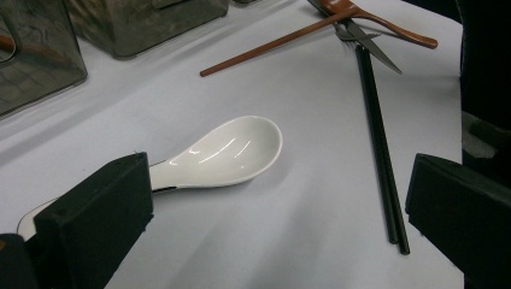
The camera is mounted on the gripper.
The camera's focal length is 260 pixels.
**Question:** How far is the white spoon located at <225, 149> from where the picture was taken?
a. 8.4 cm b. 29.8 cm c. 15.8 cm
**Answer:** c.

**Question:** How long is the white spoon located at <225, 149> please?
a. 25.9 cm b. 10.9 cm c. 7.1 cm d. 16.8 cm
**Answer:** c.

